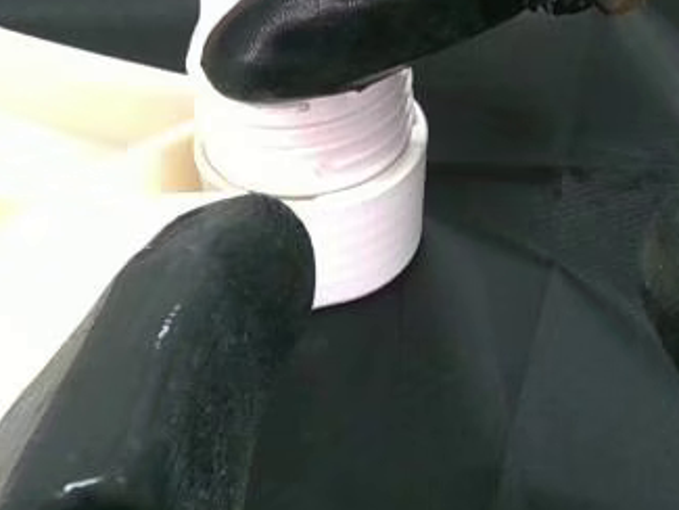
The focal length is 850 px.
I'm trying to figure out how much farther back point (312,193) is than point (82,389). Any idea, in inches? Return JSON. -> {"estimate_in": 5.0}
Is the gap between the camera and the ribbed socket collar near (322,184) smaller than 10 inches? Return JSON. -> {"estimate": true}
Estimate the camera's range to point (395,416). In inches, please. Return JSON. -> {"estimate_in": 8.0}
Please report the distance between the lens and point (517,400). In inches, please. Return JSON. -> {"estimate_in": 8.0}
